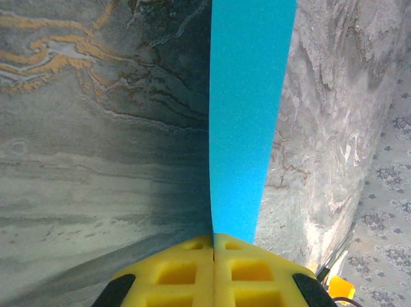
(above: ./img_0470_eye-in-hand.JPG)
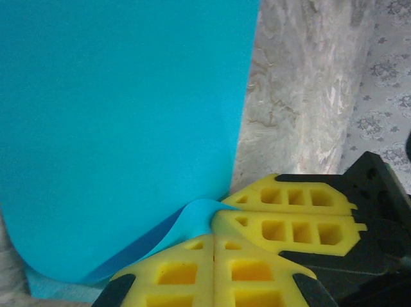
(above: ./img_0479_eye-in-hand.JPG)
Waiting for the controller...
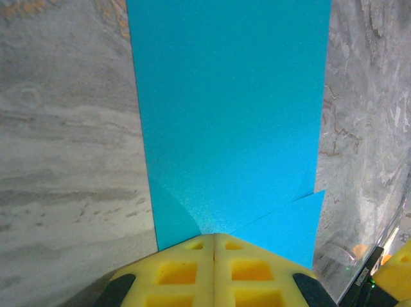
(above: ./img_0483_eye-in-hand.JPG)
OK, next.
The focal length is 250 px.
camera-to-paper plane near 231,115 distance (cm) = 9
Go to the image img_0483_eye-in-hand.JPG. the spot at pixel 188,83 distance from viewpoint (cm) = 7
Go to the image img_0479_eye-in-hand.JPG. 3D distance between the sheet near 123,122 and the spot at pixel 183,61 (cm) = 3
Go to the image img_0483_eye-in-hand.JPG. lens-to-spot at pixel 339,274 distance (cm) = 26
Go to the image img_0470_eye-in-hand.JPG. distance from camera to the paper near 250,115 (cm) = 12
